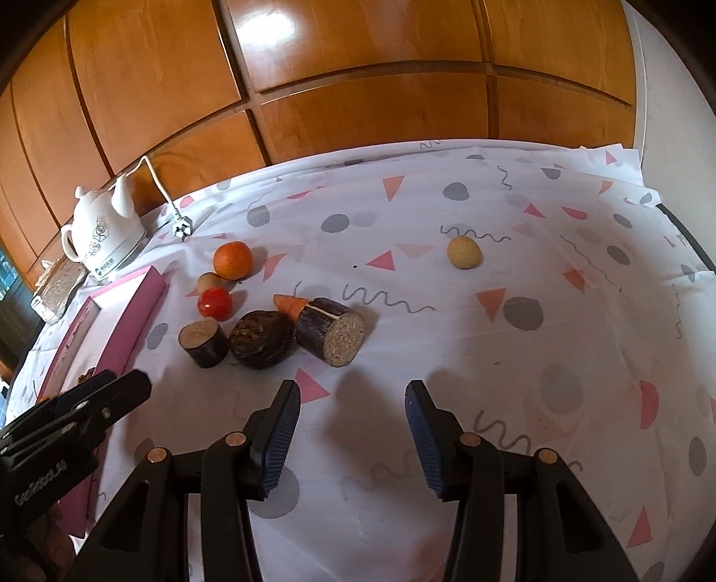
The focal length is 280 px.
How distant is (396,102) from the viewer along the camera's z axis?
32.8cm

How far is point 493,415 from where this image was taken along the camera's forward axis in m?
0.124

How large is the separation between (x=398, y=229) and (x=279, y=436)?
221mm

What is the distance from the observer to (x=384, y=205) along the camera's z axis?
285mm

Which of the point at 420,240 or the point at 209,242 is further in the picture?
the point at 209,242

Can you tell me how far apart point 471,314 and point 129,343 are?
30.6cm

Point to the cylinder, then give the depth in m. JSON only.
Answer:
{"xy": [331, 331], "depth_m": 0.145}

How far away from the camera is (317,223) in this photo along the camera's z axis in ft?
0.947

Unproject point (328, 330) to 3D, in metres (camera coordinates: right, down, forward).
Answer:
(-0.012, 0.009, 0.145)

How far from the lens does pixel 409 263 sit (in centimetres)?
21.9

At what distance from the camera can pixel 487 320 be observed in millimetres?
166

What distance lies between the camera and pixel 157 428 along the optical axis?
148 mm

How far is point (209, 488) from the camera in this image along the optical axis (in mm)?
53

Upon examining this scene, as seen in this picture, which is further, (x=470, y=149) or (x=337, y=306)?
(x=470, y=149)

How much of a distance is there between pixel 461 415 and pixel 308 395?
3.41 inches

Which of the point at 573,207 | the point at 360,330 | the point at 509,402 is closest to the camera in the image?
the point at 509,402

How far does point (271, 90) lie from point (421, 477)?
50.5 centimetres

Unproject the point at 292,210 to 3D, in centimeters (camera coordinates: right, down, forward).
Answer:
(-6.8, -11.8, 29.9)
